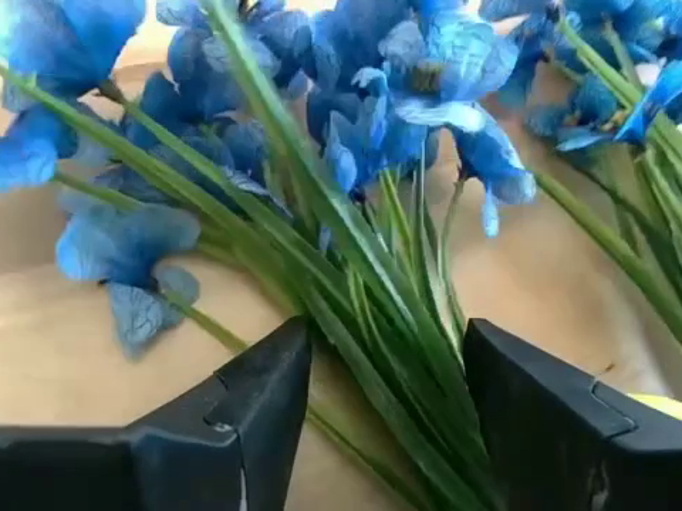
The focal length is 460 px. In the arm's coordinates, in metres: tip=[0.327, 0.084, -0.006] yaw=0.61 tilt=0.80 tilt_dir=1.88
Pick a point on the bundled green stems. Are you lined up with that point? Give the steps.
Bundled green stems: at (398, 312)
Where the gripper would land if lowered vertically: (373, 340)
Gap right in the picture ≈ 0.000 m
Gap up in the picture ≈ 0.004 m
Picture right, in the arm's axes = (cos(yaw), sin(yaw)) = (cos(0.61), sin(0.61)) = (0.820, 0.573)
Picture up, in the arm's axes = (-sin(yaw), cos(yaw)) = (-0.573, 0.820)
Move = gap right × picture right + gap up × picture up = 0.000 × (0.820, 0.573) + 0.004 × (-0.573, 0.820) = (-0.002, 0.003) m
Target = tip + move = (0.327, 0.084) + (-0.002, 0.003) = (0.325, 0.087) m
Length of the move = √((-0.002)² + 0.003²) = 0.004 m
Lined up (within 0.02 m)? 0.004 < 0.02, so yes
